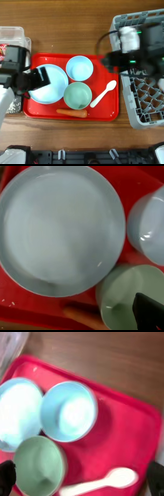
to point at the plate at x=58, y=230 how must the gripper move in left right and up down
6 millimetres to the left / 1 millimetre up

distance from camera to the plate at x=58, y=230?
218 millimetres

